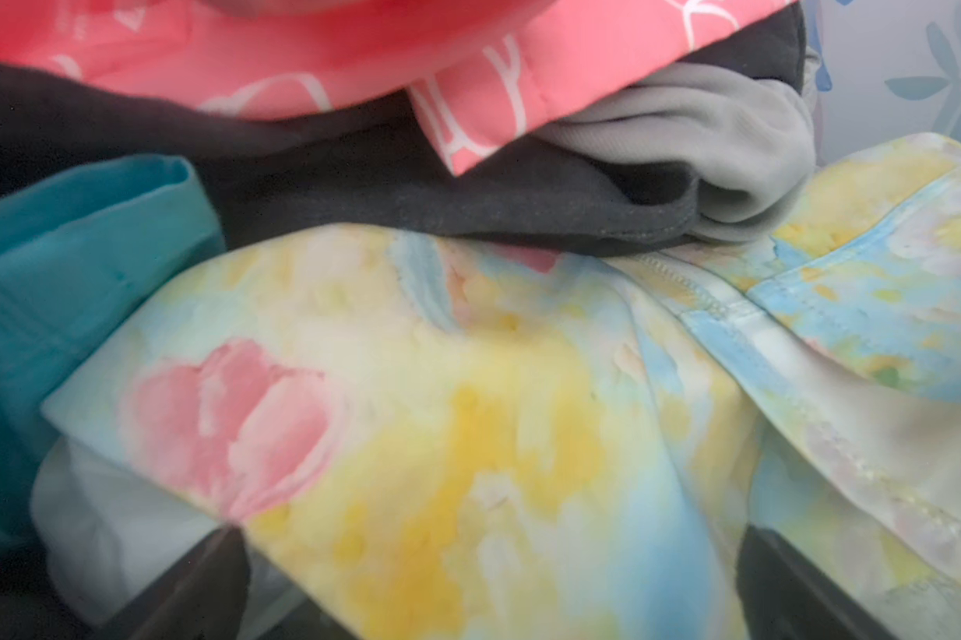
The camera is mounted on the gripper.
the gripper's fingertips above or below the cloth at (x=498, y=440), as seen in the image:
below
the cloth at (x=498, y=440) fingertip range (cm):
1.9
